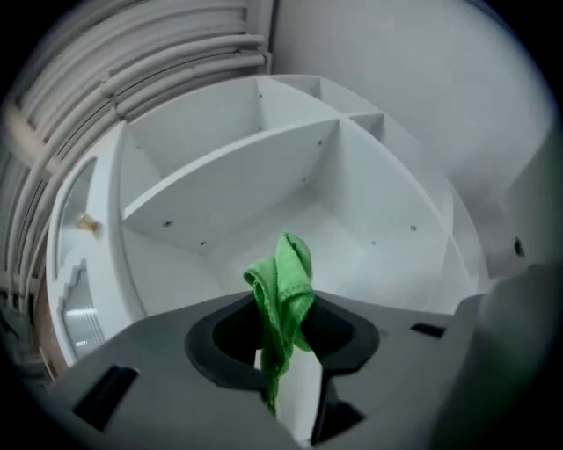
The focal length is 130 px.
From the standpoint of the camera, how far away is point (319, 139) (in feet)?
0.81

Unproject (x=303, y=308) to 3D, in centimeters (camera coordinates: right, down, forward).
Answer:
(1.4, 5.3, 7.5)

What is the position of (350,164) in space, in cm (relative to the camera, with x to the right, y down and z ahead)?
(15.5, -13.6, 26.5)

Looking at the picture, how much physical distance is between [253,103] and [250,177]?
366 mm

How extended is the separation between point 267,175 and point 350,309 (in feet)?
0.80

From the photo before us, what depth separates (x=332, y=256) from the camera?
36.4 cm

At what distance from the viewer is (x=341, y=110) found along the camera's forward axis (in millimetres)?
413

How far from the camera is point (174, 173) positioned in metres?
0.13

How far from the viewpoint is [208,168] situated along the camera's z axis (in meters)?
0.15

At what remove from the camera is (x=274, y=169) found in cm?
24.6

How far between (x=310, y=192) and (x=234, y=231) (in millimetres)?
267

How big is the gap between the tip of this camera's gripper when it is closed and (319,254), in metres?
0.27

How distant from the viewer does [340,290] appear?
1.092 ft

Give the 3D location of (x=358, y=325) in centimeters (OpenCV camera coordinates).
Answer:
(3.5, 4.6, 4.6)

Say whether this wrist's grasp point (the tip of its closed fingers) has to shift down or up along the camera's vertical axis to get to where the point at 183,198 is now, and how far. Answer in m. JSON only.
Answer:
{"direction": "up", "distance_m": 0.089}

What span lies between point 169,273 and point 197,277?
8.1cm

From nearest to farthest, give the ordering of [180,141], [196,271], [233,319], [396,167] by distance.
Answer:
[233,319], [396,167], [196,271], [180,141]

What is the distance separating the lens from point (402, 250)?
260mm

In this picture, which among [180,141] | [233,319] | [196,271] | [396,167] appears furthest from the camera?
[180,141]

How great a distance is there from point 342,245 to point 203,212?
0.37m

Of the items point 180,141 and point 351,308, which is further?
point 180,141

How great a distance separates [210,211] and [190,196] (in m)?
0.06

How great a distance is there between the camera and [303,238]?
0.37m

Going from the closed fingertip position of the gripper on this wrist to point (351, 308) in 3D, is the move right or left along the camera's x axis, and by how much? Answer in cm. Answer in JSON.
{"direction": "right", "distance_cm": 3.0}

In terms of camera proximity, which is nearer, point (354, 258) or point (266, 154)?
point (266, 154)

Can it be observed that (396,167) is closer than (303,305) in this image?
No

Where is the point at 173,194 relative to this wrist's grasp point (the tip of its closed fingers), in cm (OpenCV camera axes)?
(-14.4, -9.2, 2.9)
